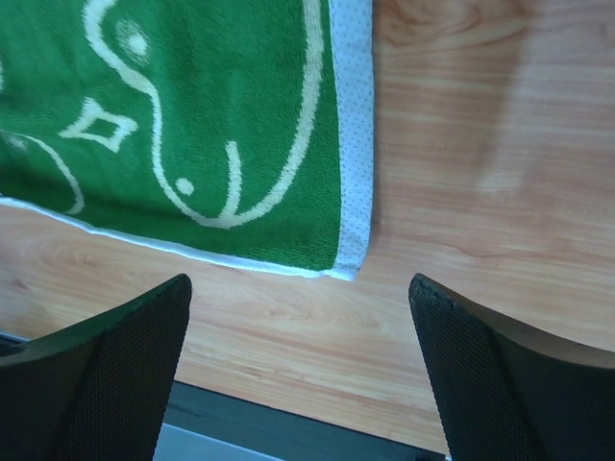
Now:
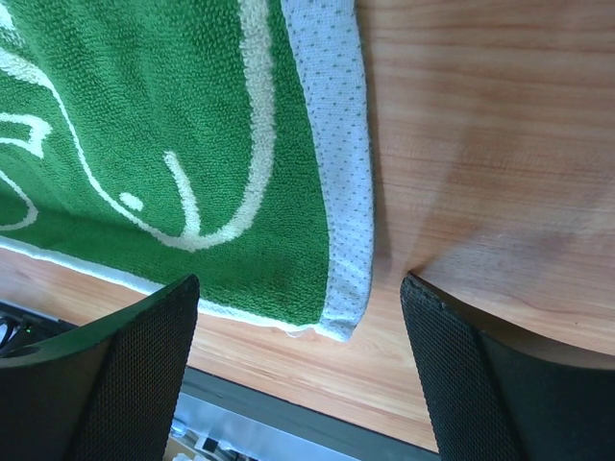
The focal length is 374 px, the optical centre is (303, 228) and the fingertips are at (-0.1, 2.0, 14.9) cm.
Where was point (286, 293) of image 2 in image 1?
[309, 246]
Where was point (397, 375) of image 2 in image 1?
[373, 345]
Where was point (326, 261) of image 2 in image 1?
[338, 220]
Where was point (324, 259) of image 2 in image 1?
[336, 219]
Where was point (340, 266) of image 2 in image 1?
[348, 222]
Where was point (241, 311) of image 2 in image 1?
[274, 264]
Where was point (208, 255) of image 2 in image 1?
[241, 230]
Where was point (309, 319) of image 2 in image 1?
[326, 264]
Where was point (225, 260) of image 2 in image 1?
[256, 231]
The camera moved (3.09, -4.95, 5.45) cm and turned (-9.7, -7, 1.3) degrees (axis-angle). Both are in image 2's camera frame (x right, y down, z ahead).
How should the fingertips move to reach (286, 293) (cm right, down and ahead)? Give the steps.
In image 1: (309, 246)
Lens distortion: small
Corrected for the turn = (309, 246) rotated by (9.7, 7, -1.3) degrees = (355, 182)
Parallax in y = 182 − 293 = -111 px
Pixels from centre = 182 − 228 = -46 px
Depth = (focal length × move down − pixels from centre × move ahead) ÷ parallax = (374 × (-4.95) − (-46) × 5.45) ÷ (-111) = (-1851.3 − (-250.7)) ÷ (-111) = -1600.6 ÷ (-111) = 14.4 cm
Right of the camera = (x − centre x) × depth ÷ focal length = (286 − 303) × 14.4 ÷ 374 = -0.7 cm
Down from the camera = (y − centre y) × depth ÷ focal length = (293 − 228) × 14.4 ÷ 374 = 2.5 cm
Offset = (right, down, depth) − fingertips = (-0.7, 2.5, 14.4) − (-0.1, 2.0, 14.9) = (-0.6, 0.5, -0.5) cm
Is that point where the fingertips would close? yes
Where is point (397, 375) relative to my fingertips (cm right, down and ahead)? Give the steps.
In image 1: (373, 345)
Lens distortion: small
Corrected for the turn = (373, 345) rotated by (9.7, 7, -1.3) degrees = (420, 279)
Parallax in y = 279 − 375 = -96 px
Pixels from centre = 279 − 228 = 51 px
Depth = (focal length × move down − pixels from centre × move ahead) ÷ parallax = (374 × (-4.95) − 51 × 5.45) ÷ (-96) = (-1851.3 − 277.95) ÷ (-96) = -2129.25 ÷ (-96) = 22.2 cm
Right of the camera = (x − centre x) × depth ÷ focal length = (397 − 303) × 22.2 ÷ 374 = 5.6 cm
Down from the camera = (y − centre y) × depth ÷ focal length = (375 − 228) × 22.2 ÷ 374 = 8.7 cm
Offset = (right, down, depth) − fingertips = (5.6, 8.7, 22.2) − (-0.1, 2.0, 14.9) = (5.7, 6.7, 7.3) cm
Is that point where the fingertips would close? no
